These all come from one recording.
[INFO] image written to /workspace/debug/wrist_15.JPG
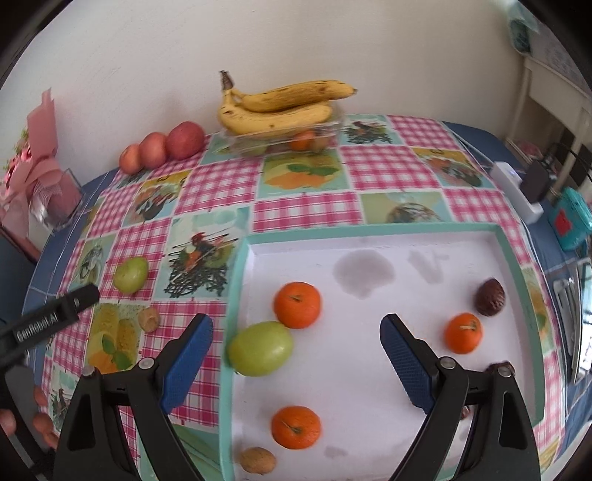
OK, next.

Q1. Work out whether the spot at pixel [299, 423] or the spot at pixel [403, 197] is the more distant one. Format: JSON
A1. {"answer": "spot at pixel [403, 197]"}

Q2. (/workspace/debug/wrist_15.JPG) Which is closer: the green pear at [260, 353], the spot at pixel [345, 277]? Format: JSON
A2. {"answer": "green pear at [260, 353]"}

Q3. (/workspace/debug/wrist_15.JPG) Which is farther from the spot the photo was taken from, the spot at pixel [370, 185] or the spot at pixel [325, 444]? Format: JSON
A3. {"answer": "spot at pixel [370, 185]"}

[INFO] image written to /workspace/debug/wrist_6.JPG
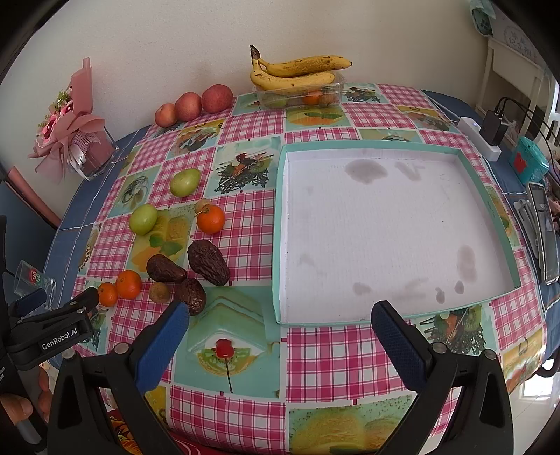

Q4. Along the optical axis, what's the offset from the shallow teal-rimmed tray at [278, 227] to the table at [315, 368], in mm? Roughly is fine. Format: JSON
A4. {"answer_mm": -49}

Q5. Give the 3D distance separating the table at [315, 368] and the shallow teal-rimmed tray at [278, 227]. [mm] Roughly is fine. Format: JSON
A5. {"answer_mm": 141}

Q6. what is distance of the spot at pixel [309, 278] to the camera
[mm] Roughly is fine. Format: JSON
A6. {"answer_mm": 211}

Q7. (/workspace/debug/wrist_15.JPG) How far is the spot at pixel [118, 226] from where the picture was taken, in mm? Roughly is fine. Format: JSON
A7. {"answer_mm": 300}

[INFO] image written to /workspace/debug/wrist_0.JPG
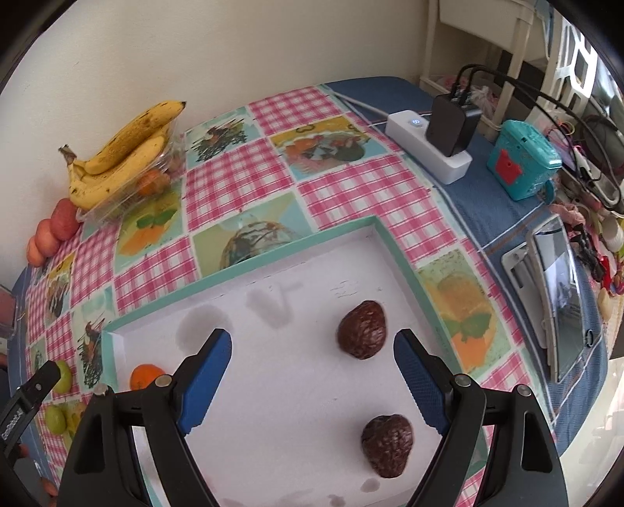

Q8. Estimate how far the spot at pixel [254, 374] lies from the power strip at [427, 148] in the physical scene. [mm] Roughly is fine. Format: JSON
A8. {"answer_mm": 289}

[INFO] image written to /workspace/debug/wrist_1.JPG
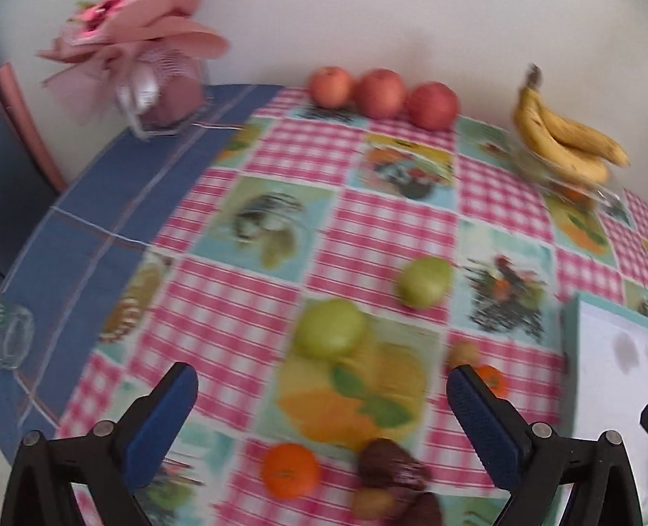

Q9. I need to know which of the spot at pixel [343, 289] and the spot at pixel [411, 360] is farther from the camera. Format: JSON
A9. {"answer": "spot at pixel [343, 289]"}

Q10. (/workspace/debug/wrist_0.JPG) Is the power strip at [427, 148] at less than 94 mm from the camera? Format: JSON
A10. {"answer": false}

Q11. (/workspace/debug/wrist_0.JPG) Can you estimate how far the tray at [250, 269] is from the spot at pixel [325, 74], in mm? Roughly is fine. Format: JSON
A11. {"answer_mm": 399}

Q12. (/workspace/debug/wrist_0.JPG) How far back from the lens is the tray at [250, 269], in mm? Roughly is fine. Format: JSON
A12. {"answer_mm": 190}

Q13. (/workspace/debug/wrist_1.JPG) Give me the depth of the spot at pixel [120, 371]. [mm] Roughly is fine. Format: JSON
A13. {"answer_mm": 203}

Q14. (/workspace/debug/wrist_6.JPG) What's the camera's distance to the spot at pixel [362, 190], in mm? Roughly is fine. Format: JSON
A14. {"answer_mm": 251}

